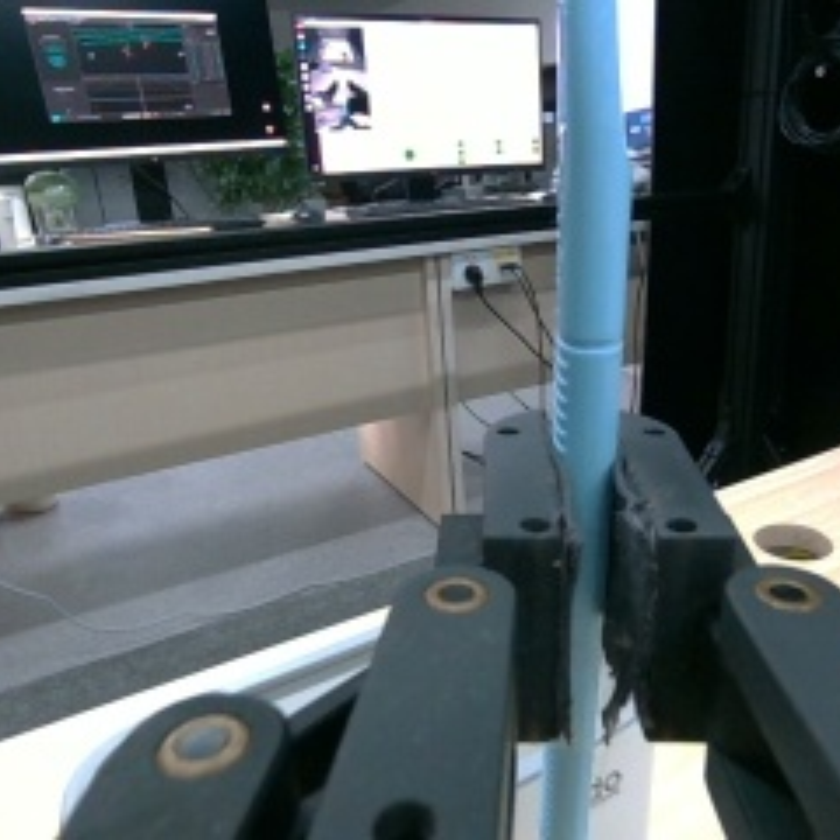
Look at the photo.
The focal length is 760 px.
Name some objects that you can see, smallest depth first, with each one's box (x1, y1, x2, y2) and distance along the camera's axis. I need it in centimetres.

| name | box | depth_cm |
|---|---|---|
| glass jar | [24, 172, 80, 245] | 158.3 |
| white power socket | [444, 245, 522, 290] | 164.3 |
| computer monitor | [294, 14, 546, 178] | 178.5 |

